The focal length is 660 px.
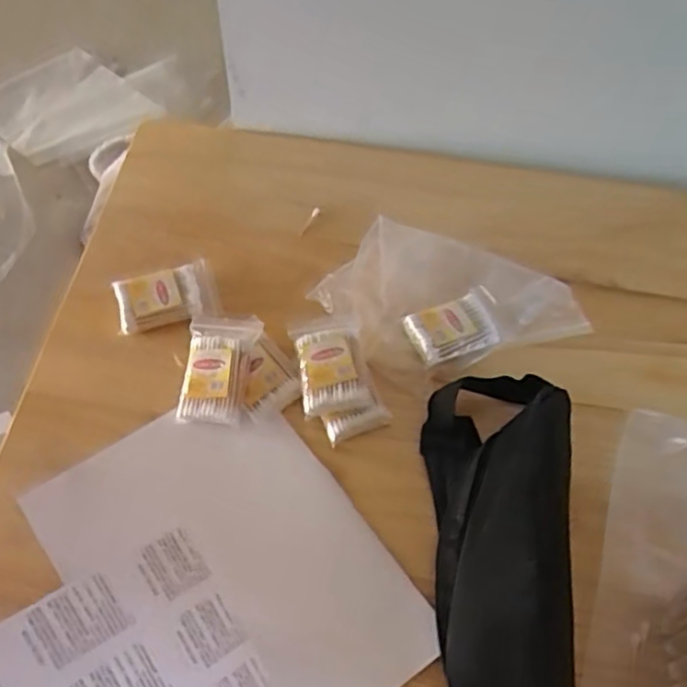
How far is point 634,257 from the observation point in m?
0.673

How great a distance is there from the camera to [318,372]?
571 mm

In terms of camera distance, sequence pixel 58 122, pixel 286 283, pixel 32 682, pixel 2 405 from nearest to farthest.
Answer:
1. pixel 32 682
2. pixel 286 283
3. pixel 2 405
4. pixel 58 122

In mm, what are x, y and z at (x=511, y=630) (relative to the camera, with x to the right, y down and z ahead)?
(119, 203, 445)

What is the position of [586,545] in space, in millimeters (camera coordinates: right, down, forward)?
(196, 163, 515)

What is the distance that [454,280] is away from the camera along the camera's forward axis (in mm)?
624

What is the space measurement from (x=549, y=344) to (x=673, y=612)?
24.9cm

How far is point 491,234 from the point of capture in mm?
714

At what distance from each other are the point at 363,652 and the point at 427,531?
0.357 feet

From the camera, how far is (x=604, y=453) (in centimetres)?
54.9

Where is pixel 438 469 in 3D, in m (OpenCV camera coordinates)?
(0.081, 0.108, 0.551)

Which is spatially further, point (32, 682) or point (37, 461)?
point (37, 461)

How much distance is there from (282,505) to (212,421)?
0.325 feet

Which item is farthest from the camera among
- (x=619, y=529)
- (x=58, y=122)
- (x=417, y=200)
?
(x=58, y=122)

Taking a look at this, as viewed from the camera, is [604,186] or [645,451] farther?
[604,186]

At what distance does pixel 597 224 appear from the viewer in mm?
682

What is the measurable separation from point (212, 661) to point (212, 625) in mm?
18

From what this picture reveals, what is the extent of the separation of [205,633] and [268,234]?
1.520ft

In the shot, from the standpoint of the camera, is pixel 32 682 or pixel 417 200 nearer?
pixel 32 682

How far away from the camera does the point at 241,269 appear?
2.232 feet

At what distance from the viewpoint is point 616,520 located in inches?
20.65

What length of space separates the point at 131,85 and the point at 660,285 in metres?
1.472

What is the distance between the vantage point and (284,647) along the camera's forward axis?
18.32 inches
